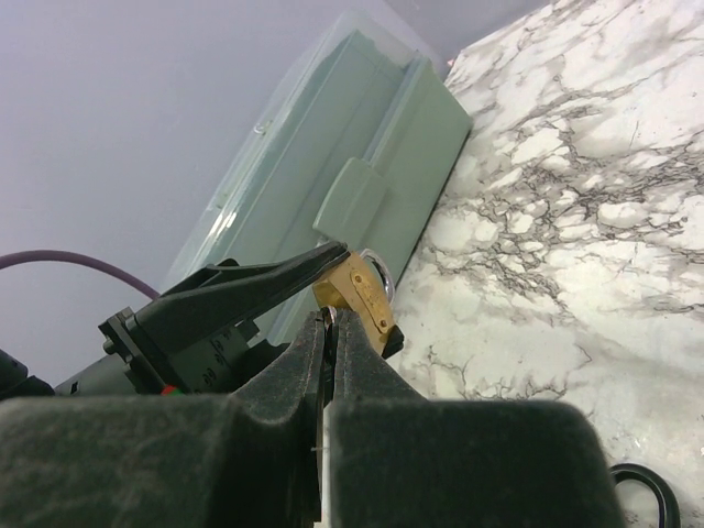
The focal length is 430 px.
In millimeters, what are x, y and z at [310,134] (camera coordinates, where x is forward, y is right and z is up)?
(452, -47, 139)

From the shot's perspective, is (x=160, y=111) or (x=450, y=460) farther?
(x=160, y=111)

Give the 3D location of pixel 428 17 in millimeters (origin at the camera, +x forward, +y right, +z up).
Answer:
(707, 121, 414)

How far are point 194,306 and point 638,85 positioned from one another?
41.3 cm

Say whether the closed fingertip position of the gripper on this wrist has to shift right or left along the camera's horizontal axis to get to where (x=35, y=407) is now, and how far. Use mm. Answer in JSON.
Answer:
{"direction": "left", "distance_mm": 20}

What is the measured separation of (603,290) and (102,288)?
1.858 ft

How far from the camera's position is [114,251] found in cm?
56.2

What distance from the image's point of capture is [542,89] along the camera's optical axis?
18.95 inches

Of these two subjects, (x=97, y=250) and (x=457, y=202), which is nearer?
(x=457, y=202)

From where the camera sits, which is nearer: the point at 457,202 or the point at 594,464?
the point at 594,464

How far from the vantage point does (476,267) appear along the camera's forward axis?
1.392 feet

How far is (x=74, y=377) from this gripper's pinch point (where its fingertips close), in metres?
0.141

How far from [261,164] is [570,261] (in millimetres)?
299

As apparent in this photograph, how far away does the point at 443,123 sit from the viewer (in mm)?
524

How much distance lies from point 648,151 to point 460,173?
0.225m

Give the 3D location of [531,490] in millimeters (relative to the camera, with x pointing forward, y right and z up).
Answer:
(30, 12, -16)

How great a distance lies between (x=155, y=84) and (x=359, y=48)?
0.940 ft

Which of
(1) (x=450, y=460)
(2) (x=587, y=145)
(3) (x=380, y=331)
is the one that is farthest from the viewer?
(2) (x=587, y=145)

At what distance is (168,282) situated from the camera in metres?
0.504

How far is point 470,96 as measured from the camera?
0.612m

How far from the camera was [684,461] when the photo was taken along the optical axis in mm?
223

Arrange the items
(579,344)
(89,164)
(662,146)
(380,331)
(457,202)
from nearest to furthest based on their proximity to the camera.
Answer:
(380,331) → (579,344) → (662,146) → (457,202) → (89,164)

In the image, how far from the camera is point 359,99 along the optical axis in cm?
47.2

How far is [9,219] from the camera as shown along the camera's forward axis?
50.9 centimetres

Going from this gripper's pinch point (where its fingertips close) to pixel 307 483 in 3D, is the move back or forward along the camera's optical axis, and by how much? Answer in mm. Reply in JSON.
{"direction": "back", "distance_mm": 87}

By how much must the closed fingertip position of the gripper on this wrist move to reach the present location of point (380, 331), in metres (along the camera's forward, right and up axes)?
(0.014, 0.015, -0.005)

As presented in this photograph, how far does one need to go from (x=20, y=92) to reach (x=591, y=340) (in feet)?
2.134
